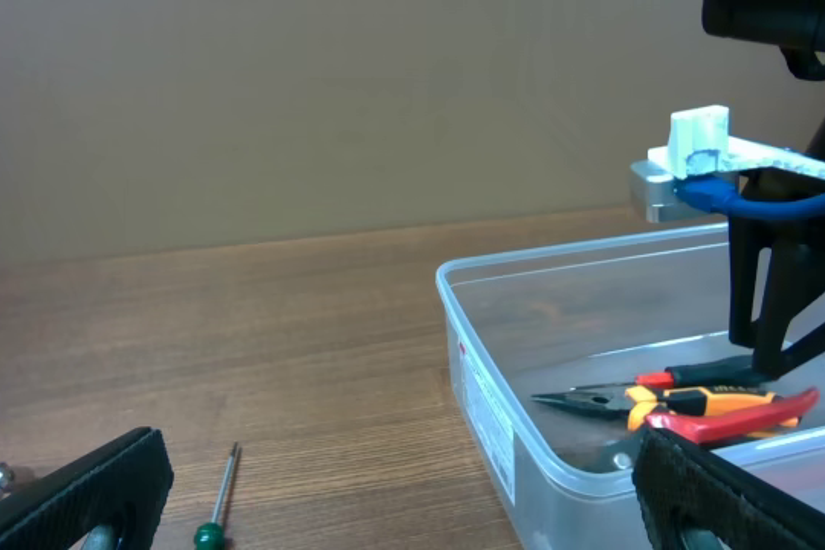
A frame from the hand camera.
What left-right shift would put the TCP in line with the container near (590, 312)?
Around 138 millimeters to the right.

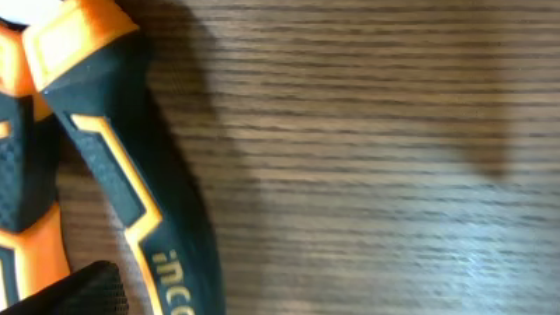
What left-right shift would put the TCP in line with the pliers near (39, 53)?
Around 59 millimeters to the left.

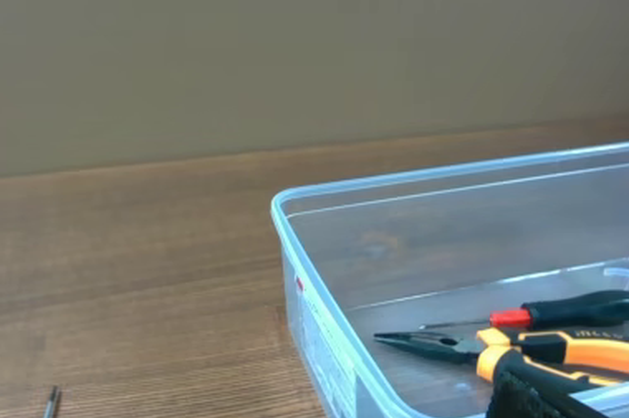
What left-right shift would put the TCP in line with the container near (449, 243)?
Around 146 millimeters to the right.

